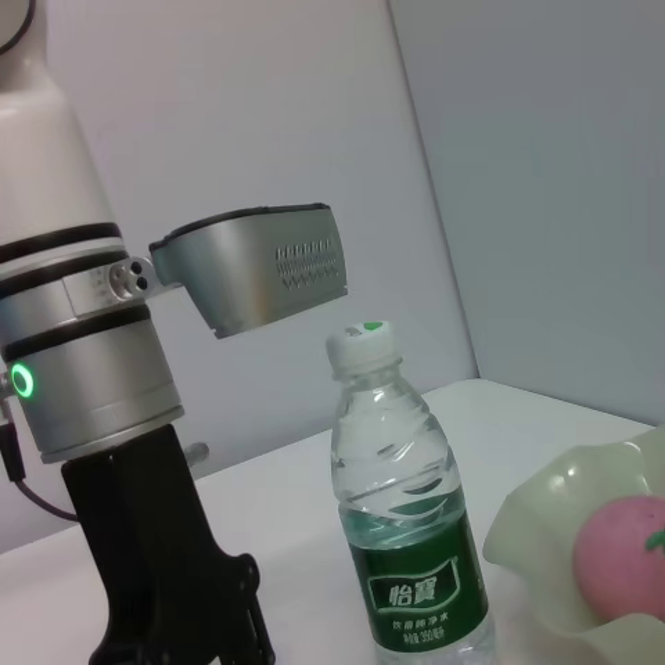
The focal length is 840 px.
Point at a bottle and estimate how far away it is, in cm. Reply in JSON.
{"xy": [408, 553], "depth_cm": 38.4}
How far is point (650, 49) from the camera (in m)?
0.559
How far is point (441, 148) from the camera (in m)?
0.829
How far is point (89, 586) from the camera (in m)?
0.606
